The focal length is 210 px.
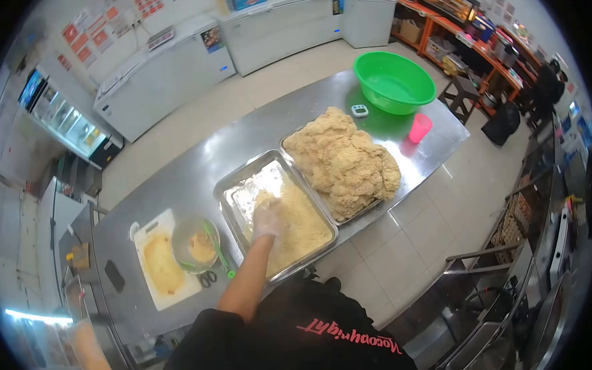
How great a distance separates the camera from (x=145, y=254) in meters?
0.621

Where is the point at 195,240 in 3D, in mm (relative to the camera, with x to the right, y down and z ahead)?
(-354, 193, 640)

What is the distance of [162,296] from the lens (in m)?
0.552

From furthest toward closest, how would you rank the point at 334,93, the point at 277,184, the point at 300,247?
the point at 334,93 → the point at 277,184 → the point at 300,247

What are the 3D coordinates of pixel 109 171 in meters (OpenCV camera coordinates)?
(-2.476, -0.217, 1.869)

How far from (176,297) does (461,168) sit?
2601mm

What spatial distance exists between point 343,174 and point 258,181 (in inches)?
12.35

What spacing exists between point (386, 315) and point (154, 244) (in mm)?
1475

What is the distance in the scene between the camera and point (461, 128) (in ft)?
2.457

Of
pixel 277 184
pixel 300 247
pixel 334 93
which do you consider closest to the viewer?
pixel 300 247

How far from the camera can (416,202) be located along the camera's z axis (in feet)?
4.815

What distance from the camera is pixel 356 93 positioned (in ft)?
2.829

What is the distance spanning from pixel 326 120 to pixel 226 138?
455mm

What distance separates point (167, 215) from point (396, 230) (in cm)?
147.3

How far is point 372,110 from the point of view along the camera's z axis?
0.826 m

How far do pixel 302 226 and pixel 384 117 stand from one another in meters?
0.590

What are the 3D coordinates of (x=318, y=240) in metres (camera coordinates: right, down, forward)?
(0.068, 0.170, 0.608)

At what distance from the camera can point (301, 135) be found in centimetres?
65.2

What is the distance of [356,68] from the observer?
2.512ft

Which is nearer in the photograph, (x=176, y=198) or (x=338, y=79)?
(x=176, y=198)

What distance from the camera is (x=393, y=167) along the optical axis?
0.583 metres

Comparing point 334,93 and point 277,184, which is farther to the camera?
point 334,93
